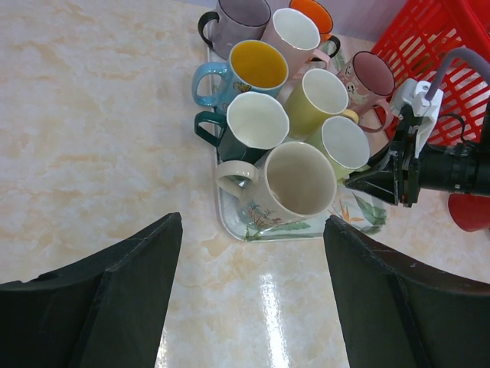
1. Rotate the picture so its right edge becomes the top. Is the yellow-green mug located at (341, 139) now below or above the dark green mug located at (254, 126)?
above
2. If my eyes are on the pink mug located at (366, 77) and I'm where the camera is, should I glance left or right to spot the dark green mug located at (254, 126)?
left
3. Does the pink mug located at (366, 77) come after or before the image centre in a left-to-right scan?
after
4. Counting pixel rows from the top of the image, which of the pink mug located at (366, 77) or the cream mug located at (292, 188) has the lower row index?
the pink mug
5. After a horizontal flip of this photo, the cream mug located at (292, 188) would be on which side of the gripper: right or left?
left
6. With the camera's leftward direction counted as positive, is the sideways correction the gripper needs to line up with the cream mug located at (292, 188) positive or negative?
negative
